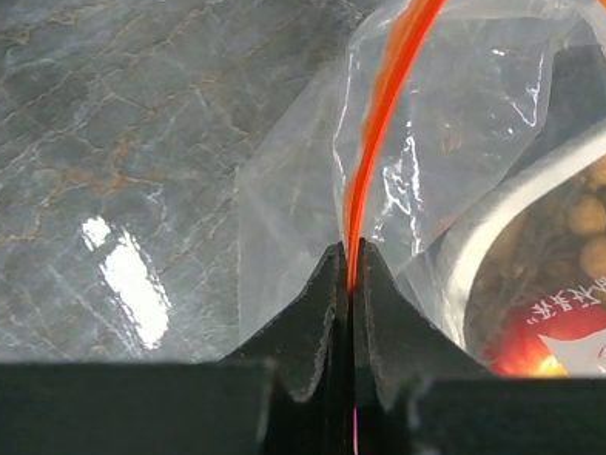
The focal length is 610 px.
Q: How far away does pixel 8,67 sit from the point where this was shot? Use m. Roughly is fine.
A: Approximately 0.30 m.
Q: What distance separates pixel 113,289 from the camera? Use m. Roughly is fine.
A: Approximately 0.33 m.
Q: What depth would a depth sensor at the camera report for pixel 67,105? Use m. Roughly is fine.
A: Approximately 0.31 m.
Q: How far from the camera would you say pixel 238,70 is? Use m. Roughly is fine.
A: Approximately 0.32 m.
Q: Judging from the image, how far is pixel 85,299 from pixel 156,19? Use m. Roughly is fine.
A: Approximately 0.15 m.
